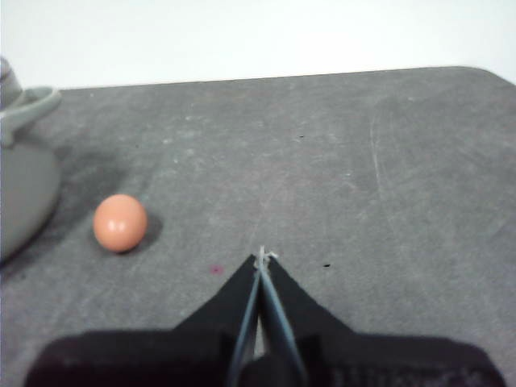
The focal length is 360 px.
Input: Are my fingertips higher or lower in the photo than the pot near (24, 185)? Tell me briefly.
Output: In the photo, the fingertips appear lower than the pot near (24, 185).
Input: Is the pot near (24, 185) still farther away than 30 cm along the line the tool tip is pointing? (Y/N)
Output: N
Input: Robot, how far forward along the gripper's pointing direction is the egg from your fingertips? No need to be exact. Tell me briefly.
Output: Close to 15 cm.
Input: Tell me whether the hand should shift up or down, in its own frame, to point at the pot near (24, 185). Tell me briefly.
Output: It's down in the gripper's frame.
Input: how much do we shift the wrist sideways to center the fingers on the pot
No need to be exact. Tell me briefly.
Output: About 20 cm to the left, I think.
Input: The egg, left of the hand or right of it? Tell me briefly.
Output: Left, that's it.
